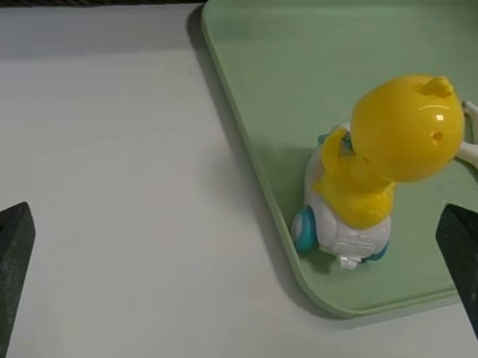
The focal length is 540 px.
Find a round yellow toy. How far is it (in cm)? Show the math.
Location: (385, 150)
Opposite edges: (318, 243), (438, 76)
Apparent size = sqrt((438 - 318)**2 + (243 - 76)**2) = 206 px
Physical size ~ 10.8 cm
Depth = focal length * physical size / apparent size = 540 * 10.8 / 206 = 28.3 cm
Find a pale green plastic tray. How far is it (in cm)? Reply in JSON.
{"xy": [307, 49], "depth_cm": 42.6}
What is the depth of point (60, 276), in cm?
29.6
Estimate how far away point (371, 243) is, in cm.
31.1
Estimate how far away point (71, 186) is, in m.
0.324
